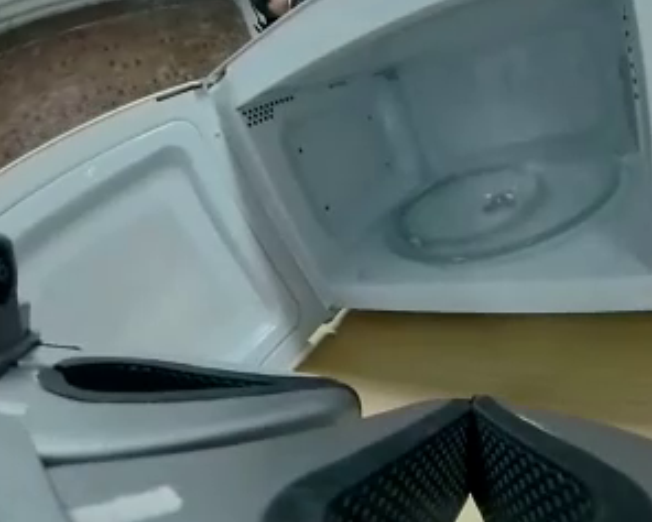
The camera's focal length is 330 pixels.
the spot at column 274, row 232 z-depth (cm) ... 30.9
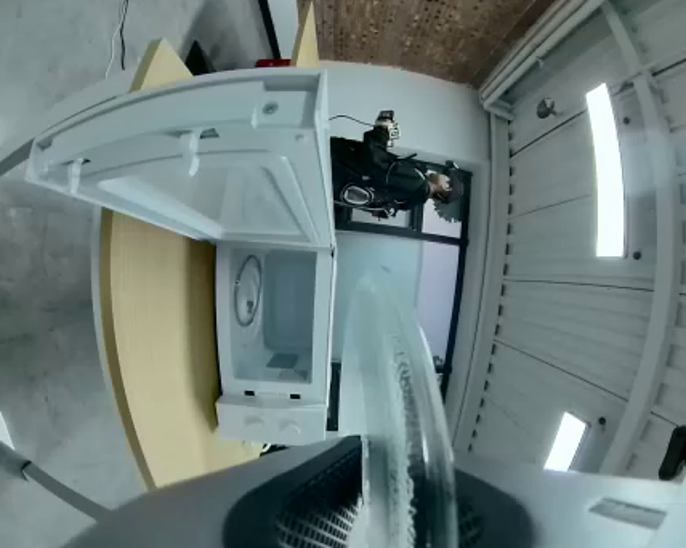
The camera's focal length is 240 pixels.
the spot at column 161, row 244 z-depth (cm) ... 32.9
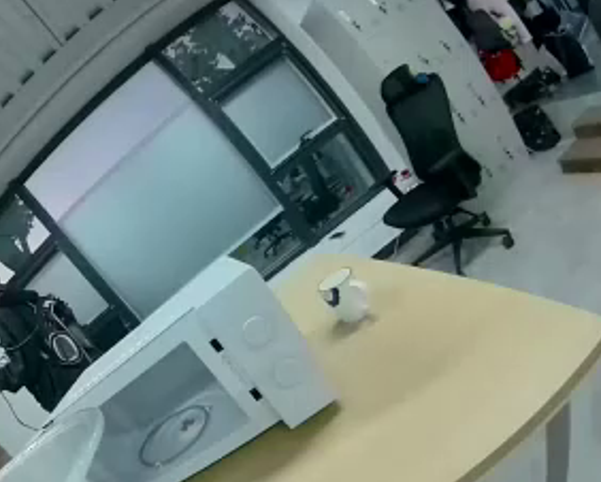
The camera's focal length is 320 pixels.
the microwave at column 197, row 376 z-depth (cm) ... 67.1
